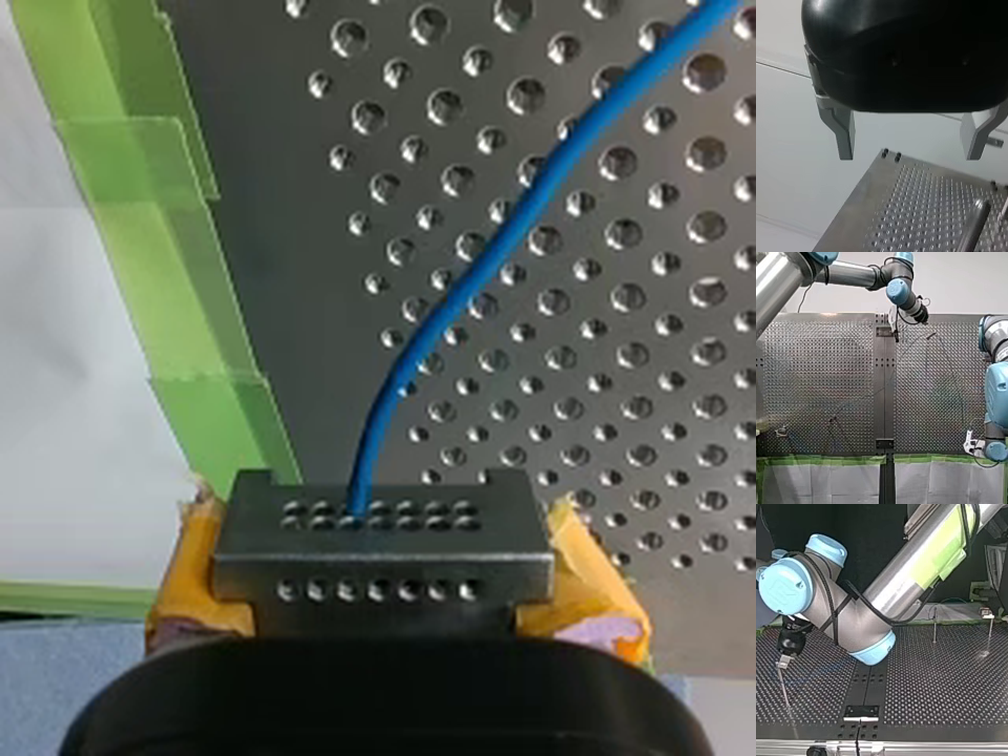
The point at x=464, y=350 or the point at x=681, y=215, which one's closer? The point at x=681, y=215.
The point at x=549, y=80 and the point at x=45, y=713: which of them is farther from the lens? The point at x=45, y=713.
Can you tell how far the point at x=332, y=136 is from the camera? 25.5 cm.
